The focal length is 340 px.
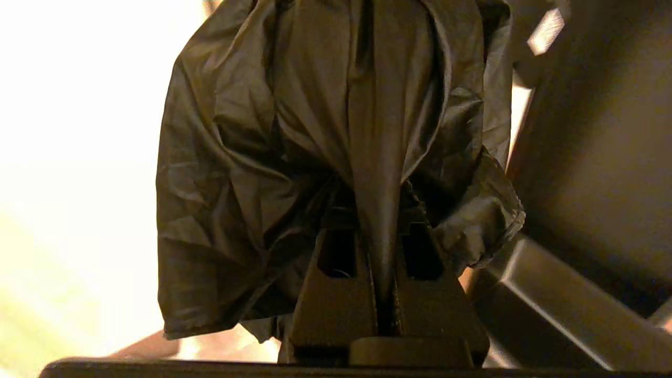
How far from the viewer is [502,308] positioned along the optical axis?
30.75 inches
